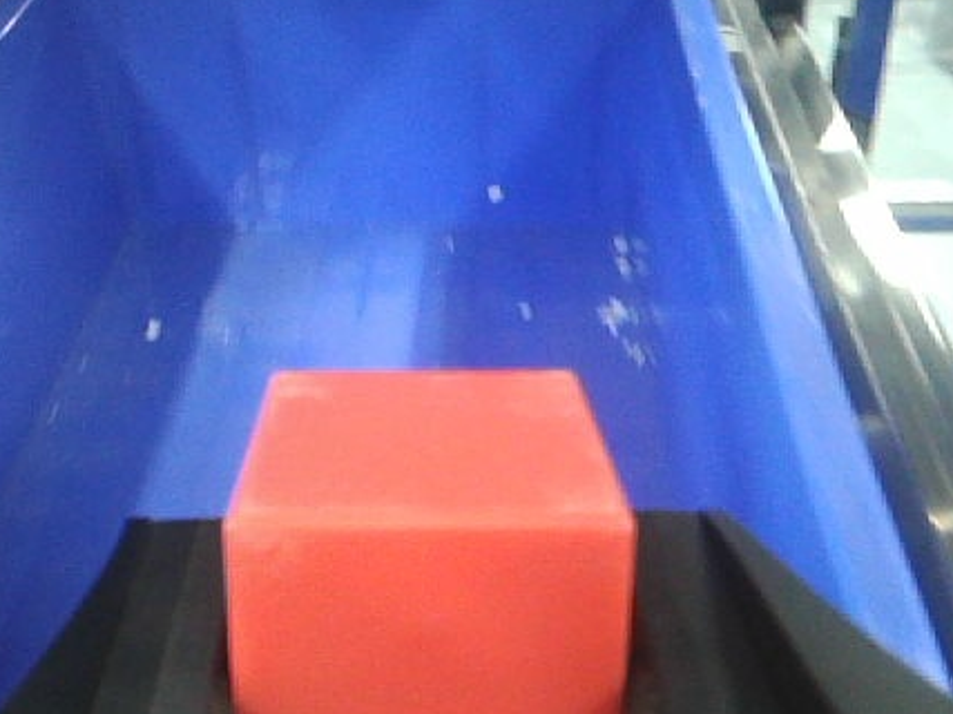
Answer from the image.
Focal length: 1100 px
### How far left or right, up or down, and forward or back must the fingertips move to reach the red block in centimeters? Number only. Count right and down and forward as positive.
(0.0, -2.1, -2.4)

